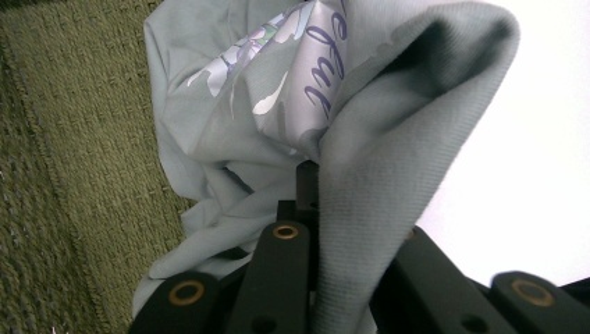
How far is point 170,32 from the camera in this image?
0.238m

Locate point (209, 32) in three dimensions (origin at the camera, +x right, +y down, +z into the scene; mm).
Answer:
(-69, -108, 241)

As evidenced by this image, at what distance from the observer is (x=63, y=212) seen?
0.259 metres

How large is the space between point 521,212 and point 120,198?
1.263ft

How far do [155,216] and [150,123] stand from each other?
0.272 ft

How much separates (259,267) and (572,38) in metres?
0.385

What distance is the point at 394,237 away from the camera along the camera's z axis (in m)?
0.067

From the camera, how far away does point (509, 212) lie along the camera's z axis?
301 millimetres

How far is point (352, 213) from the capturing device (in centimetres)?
7.1

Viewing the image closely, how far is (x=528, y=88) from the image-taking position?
0.954ft

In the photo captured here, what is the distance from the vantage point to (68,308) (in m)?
0.239

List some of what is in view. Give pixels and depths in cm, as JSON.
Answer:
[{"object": "garment", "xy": [361, 173], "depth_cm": 7.1}]

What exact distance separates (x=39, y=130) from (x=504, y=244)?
44.6 cm

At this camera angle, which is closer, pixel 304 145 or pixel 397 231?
pixel 397 231

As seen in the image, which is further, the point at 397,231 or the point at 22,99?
the point at 22,99

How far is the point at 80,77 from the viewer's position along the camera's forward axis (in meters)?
0.254

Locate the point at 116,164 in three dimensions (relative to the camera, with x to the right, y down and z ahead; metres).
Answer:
(-0.157, -0.002, 0.263)

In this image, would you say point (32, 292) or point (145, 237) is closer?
point (32, 292)
